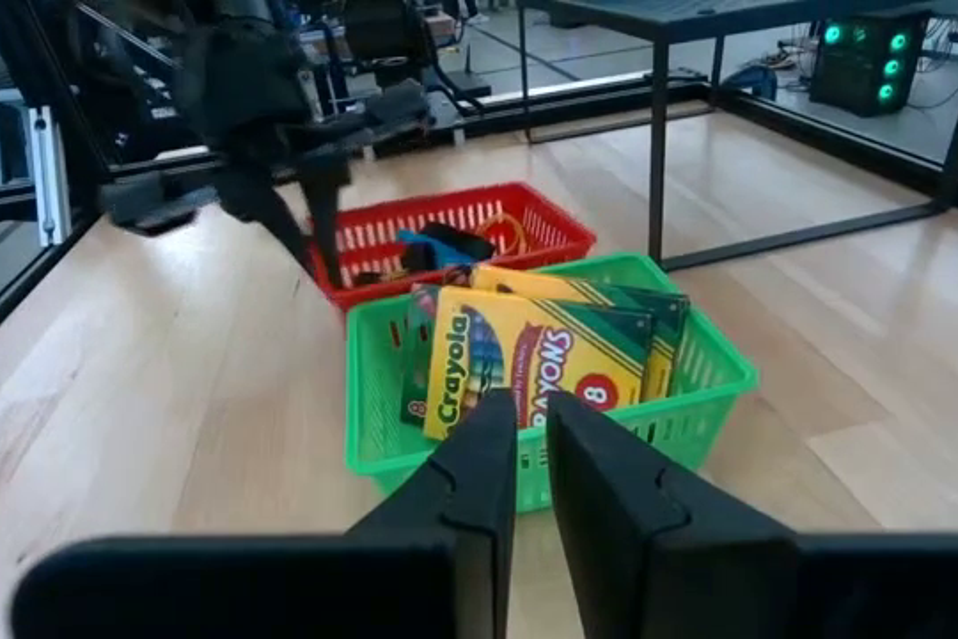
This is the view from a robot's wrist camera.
To bring the green basket @ x=680, y=423 to the middle of the view, should the viewport pan left or right?
(A) right
(B) left
(A)
If a hook dragged the green basket @ x=680, y=423 horizontally until it lined up with the picture's centre, would it move left or right?
(A) left
(B) right
(A)
